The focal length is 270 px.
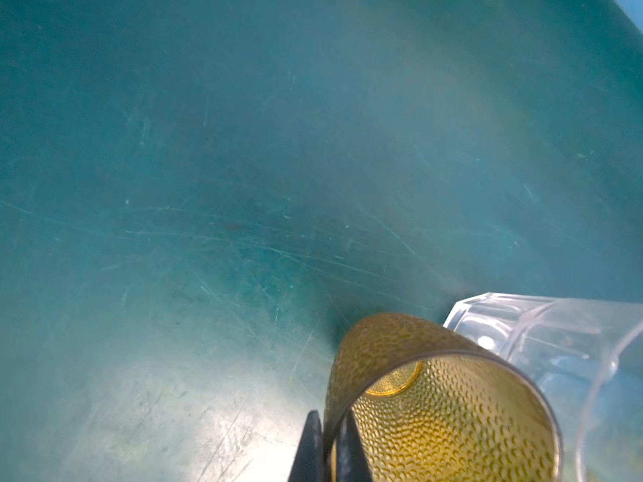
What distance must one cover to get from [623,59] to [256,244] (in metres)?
0.282

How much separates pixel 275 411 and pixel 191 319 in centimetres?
6.8

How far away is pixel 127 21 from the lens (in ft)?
0.448

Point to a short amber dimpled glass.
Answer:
(437, 413)

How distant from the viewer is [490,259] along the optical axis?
0.583 feet

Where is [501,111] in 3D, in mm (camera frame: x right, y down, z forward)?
(116, -77, 179)

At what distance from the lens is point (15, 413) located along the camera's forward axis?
123 mm

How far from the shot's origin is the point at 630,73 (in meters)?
0.201

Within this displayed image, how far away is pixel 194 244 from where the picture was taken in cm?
14.1

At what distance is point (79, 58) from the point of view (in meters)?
0.132

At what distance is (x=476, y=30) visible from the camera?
175 millimetres

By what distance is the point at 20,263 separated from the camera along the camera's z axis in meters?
0.125

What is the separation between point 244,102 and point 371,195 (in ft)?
0.270

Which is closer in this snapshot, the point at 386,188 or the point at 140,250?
the point at 140,250

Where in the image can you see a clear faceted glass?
(571,354)

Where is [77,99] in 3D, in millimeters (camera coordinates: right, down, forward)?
(-112, -61, 132)

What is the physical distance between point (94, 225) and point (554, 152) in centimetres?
27.9

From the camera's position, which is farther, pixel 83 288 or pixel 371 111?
pixel 371 111
